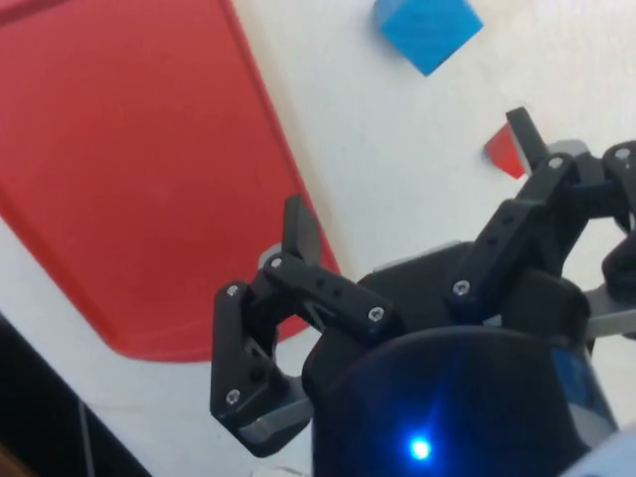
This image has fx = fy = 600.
Of the pair the spot at [238, 164] and the spot at [510, 32], the one farther out is the spot at [238, 164].
From the lens, the spot at [304, 174] is about 52 cm away.
Seen from the camera, the spot at [354, 159] lies at a depth of 51 cm.
The scene depth at the spot at [175, 381] is 70 cm.
